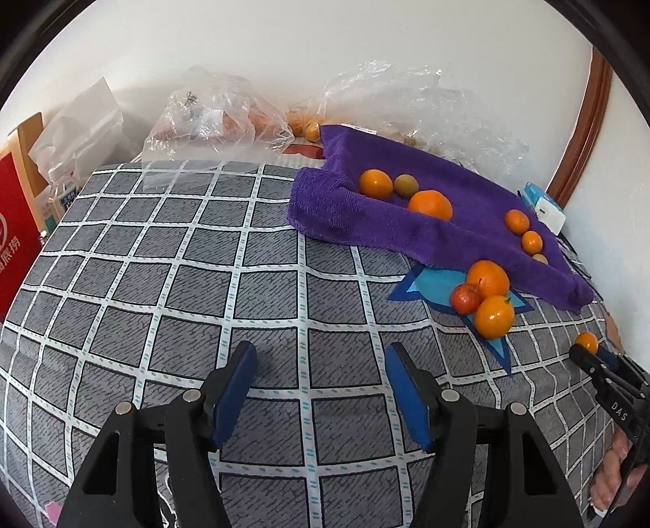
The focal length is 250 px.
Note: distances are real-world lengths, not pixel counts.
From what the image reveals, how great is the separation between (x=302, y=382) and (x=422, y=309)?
0.092m

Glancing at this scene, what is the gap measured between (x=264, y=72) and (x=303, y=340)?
457mm

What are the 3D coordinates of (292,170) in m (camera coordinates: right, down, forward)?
(-0.030, -0.116, 0.241)

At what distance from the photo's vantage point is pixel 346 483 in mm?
83

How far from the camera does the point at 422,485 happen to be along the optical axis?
0.083 m

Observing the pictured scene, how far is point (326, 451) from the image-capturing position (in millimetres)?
93

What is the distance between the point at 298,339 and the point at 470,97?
55.5cm

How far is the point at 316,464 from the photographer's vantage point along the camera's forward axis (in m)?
0.088

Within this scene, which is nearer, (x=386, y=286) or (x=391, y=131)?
(x=386, y=286)

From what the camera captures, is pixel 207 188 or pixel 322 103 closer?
pixel 207 188

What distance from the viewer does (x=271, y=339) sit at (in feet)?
0.414

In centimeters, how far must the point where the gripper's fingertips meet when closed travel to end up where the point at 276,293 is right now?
4.0

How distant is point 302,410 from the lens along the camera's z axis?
0.105 metres

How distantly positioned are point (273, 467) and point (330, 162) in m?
0.244

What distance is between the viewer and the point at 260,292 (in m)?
0.144

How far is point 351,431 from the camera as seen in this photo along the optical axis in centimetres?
10.1

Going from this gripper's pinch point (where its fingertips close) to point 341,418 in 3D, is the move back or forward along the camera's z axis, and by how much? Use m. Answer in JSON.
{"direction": "back", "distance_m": 0.025}

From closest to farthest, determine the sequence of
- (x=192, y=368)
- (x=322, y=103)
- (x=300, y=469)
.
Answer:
1. (x=300, y=469)
2. (x=192, y=368)
3. (x=322, y=103)

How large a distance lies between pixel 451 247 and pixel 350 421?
0.488 feet

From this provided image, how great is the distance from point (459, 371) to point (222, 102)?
14.75 inches

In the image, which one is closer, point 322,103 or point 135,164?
point 135,164

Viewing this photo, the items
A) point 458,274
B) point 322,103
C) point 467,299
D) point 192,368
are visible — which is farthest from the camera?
point 322,103

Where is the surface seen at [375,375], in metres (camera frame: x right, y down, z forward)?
(0.029, 0.049, 0.123)

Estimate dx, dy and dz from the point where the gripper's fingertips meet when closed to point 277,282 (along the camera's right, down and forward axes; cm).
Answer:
(-2.6, -3.4, 1.9)

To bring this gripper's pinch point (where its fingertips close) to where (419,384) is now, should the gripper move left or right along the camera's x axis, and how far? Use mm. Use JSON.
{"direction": "right", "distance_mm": 35}

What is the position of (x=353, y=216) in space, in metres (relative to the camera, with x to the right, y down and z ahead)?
(0.023, -0.047, 0.173)

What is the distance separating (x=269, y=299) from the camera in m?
0.142
